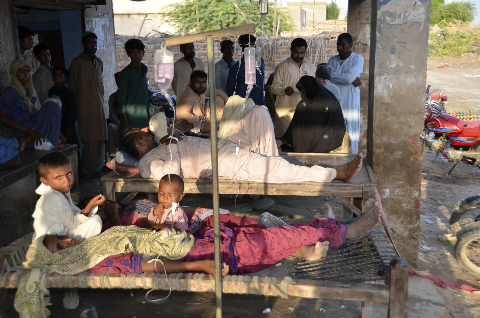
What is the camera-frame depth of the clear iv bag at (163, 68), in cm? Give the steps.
Edge pixels: (164, 43), (164, 93)
True size parallel to the image plane: about 29.2 cm
Size in the image = 93 - 43 = 50 px
Focal length: about 420 px
Depth = focal length * true size / size in the image = 420 * 29.2 / 50 = 245.3 cm
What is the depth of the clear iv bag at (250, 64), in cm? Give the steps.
Edge pixels: (249, 47), (250, 85)
True size parallel to the image plane: about 35.0 cm
Size in the image = sqrt((250 - 249)^2 + (85 - 47)^2) = 38 px
Depth = focal length * true size / size in the image = 420 * 35.0 / 38 = 386.8 cm
